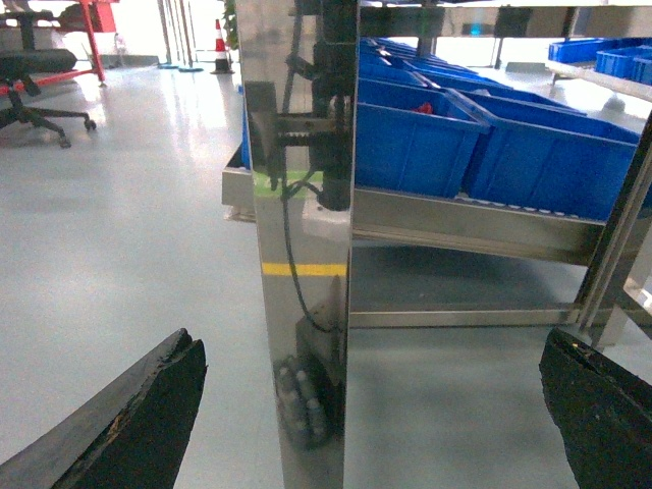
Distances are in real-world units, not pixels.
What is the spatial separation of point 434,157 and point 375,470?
589 millimetres

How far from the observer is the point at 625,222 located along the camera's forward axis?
0.773 m

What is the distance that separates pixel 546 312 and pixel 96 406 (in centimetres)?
101.8

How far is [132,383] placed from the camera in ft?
0.252

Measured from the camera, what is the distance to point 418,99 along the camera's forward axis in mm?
1075

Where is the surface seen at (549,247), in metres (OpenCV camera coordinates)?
(0.474, -0.015, 0.893)

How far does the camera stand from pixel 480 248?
884mm

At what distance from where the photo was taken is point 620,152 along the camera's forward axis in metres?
0.832

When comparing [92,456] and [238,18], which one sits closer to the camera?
[92,456]

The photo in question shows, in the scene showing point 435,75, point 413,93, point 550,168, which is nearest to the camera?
point 550,168

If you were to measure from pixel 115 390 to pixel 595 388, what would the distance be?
9.3cm

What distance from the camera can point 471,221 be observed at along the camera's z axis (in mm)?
850

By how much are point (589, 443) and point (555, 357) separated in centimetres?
1.8

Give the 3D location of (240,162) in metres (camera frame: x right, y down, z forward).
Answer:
(-0.191, -0.189, 0.845)

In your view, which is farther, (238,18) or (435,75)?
(435,75)

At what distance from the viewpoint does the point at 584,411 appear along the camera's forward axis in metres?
0.084

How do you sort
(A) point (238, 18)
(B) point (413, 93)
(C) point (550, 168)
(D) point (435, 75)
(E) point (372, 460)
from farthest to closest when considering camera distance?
1. (D) point (435, 75)
2. (B) point (413, 93)
3. (C) point (550, 168)
4. (E) point (372, 460)
5. (A) point (238, 18)

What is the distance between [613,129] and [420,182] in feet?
2.055

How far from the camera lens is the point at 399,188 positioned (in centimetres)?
86.0

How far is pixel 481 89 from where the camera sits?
1.473m

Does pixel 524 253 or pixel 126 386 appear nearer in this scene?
pixel 126 386

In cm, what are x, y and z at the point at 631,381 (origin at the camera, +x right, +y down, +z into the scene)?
(5.7, 2.4, 7.7)

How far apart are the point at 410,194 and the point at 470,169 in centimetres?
16.2
